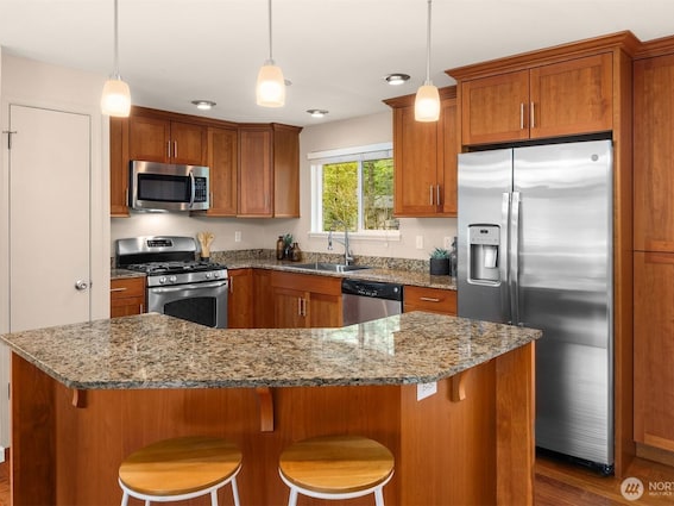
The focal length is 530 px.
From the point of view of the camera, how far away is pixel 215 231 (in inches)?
218

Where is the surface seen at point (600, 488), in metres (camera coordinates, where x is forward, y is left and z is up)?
(2.68, -1.35, -1.21)

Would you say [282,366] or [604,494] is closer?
[282,366]

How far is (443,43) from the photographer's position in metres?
2.89

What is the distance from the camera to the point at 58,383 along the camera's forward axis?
6.60ft

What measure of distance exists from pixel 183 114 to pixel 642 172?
12.2ft

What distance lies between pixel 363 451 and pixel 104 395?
0.97m

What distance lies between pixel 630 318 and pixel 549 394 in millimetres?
630

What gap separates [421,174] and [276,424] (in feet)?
8.76

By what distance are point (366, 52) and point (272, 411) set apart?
217 cm

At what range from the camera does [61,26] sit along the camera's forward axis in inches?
108

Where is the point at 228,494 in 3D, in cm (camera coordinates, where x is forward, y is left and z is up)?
(191, 39, -87)

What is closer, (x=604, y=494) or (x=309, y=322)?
(x=604, y=494)

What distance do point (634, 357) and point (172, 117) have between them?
13.3 ft

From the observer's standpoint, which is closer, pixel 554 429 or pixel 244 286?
pixel 554 429

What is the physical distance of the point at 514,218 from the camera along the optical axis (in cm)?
303

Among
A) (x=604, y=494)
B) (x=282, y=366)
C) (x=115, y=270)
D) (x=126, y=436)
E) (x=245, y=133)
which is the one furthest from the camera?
(x=245, y=133)

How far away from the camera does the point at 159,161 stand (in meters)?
4.69

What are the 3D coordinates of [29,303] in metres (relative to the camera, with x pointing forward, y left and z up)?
(3.27, 1.88, -0.30)

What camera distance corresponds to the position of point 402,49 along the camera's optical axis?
3.02 m

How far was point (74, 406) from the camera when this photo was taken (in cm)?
195

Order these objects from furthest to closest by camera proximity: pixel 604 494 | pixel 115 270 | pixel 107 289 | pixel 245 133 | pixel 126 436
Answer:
1. pixel 245 133
2. pixel 115 270
3. pixel 107 289
4. pixel 604 494
5. pixel 126 436

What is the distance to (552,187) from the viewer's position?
9.52ft
